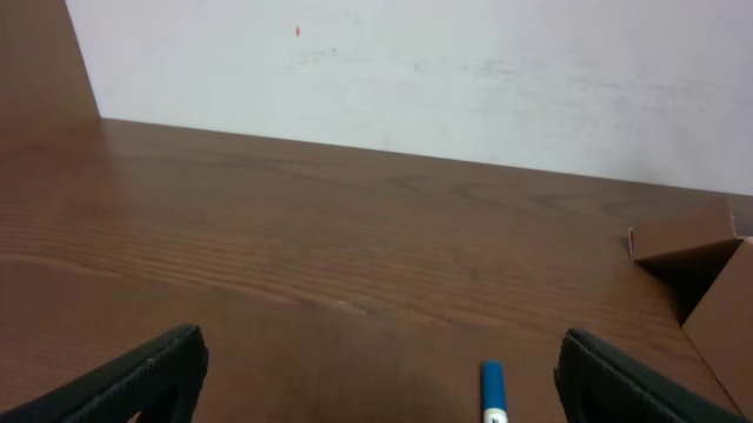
What is the fingertip distance to the blue marker seen at (492, 382)? Report lengths in cm. A rough figure will do. Answer in a sentence.
Answer: The gap is 21 centimetres.
Sideways distance, fingertips to the box seen at (688, 247)? Report lengths in cm. A rough figure will do. Tell me briefly.
Answer: Something like 28 centimetres to the right.
the depth at the box seen at (688, 247)? Report lengths in cm. A rough figure will do. Tell me briefly.
Answer: Close to 34 centimetres.
